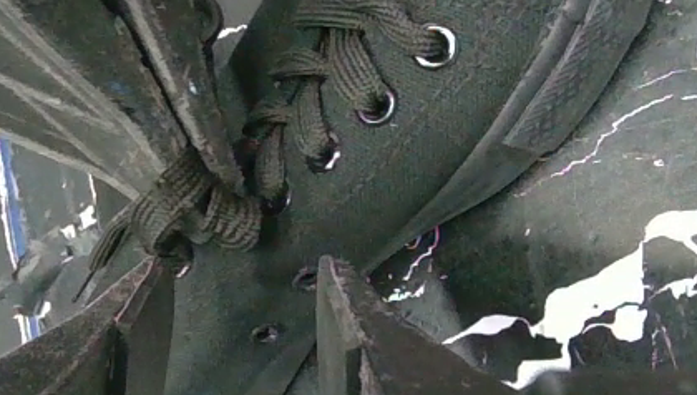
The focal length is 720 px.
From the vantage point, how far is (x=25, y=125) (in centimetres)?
15.6

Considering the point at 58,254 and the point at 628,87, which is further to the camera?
the point at 58,254

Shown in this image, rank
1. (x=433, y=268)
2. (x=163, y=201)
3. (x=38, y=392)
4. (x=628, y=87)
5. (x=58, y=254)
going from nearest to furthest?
(x=38, y=392) → (x=163, y=201) → (x=628, y=87) → (x=433, y=268) → (x=58, y=254)

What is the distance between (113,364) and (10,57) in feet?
0.253

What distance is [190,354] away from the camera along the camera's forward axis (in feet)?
0.585

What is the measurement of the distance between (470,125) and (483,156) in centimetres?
1.0

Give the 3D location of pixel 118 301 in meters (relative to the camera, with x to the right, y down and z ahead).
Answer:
(-0.036, 0.016, 0.111)

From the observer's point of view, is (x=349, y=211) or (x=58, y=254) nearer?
(x=349, y=211)

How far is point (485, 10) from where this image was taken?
5.68 inches

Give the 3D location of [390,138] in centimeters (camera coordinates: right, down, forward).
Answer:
(0.8, -1.2, 15.4)

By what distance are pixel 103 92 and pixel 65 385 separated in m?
0.065

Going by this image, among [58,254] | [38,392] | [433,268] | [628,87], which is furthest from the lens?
[58,254]

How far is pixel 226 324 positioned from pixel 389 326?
8.1 cm

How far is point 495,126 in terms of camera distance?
6.12 inches

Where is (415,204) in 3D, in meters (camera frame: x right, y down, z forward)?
(0.015, 0.002, 0.165)

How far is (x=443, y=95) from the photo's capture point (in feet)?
0.493

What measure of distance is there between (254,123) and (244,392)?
75 millimetres

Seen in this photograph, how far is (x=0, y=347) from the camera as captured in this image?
34.4 cm

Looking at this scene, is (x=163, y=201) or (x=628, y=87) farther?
(x=628, y=87)

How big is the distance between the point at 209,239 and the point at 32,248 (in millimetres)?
188

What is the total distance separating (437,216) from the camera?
17.6cm

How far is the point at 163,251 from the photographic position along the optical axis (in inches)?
6.64

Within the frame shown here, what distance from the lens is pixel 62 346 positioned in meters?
0.092
